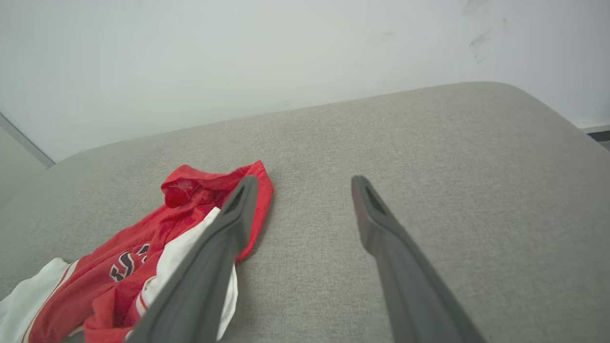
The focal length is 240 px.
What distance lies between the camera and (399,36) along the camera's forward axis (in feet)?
1.739

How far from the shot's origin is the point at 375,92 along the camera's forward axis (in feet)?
2.033

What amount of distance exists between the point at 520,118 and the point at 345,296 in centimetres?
35.2

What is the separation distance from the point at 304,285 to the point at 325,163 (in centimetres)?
16.1

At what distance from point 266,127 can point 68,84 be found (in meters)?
0.678

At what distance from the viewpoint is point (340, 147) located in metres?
0.348

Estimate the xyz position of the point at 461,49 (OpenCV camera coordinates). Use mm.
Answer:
(362, -284, 538)

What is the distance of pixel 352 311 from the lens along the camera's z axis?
0.655 ft

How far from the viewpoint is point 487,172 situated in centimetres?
27.0

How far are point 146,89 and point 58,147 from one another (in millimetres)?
511

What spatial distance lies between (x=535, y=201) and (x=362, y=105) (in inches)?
11.34

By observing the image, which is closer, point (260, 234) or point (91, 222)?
point (260, 234)

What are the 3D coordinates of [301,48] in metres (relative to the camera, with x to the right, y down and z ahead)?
(-0.008, -0.294, 0.562)

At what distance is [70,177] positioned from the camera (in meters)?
0.479

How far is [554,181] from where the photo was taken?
0.246 meters

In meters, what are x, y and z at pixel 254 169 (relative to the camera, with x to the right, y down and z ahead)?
(-0.063, -0.003, 0.300)

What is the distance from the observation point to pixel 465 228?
8.99 inches

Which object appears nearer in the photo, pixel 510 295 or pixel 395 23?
pixel 510 295

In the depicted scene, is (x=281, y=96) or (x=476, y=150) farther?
(x=281, y=96)

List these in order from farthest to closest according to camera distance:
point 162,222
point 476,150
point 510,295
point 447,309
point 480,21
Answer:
point 480,21, point 476,150, point 162,222, point 510,295, point 447,309

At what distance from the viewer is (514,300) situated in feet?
0.593

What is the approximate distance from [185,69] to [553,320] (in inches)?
30.19

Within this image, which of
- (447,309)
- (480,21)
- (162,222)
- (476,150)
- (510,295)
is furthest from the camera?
(480,21)
